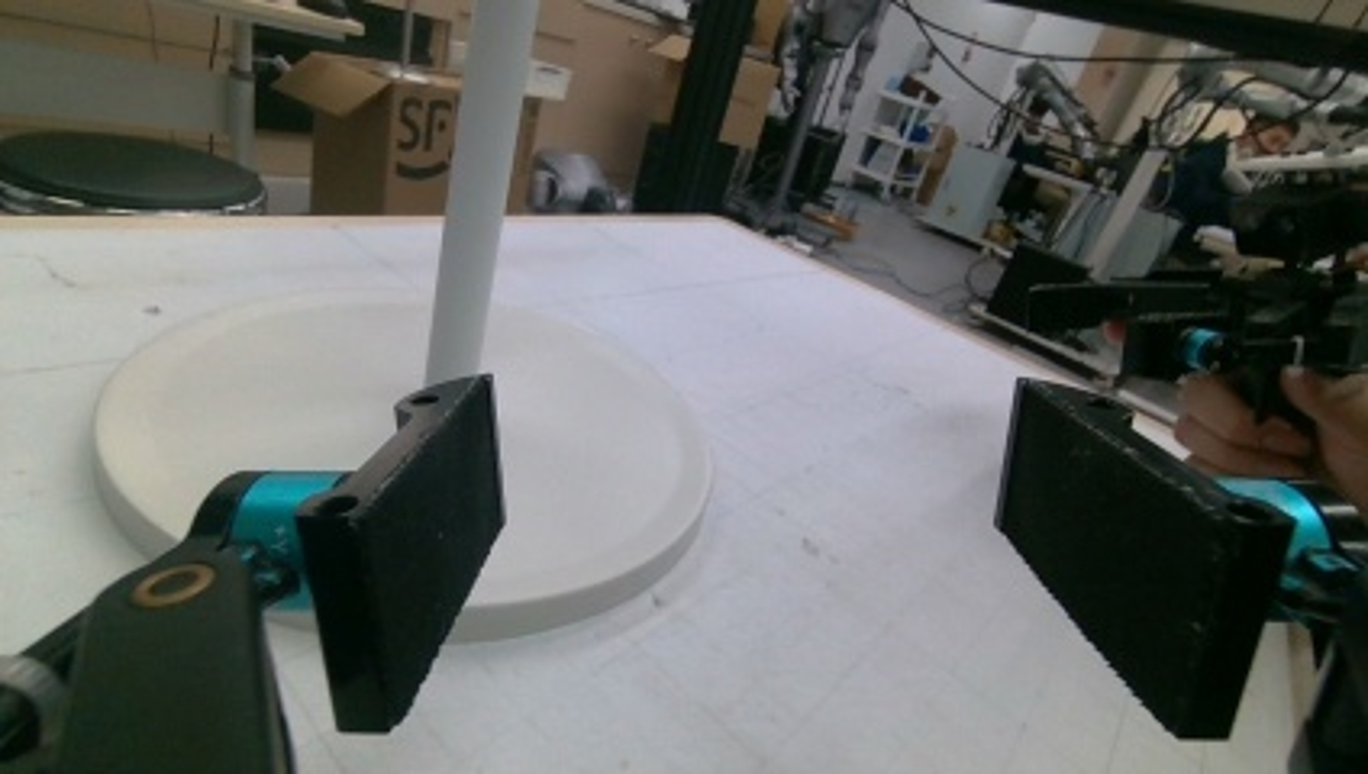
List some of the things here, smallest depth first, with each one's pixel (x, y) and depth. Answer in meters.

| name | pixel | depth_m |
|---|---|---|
| white round base stand | [608, 472] | 0.260 |
| black round stool | [40, 172] | 0.880 |
| cardboard box | [382, 143] | 1.614 |
| cardboard box | [946, 140] | 5.113 |

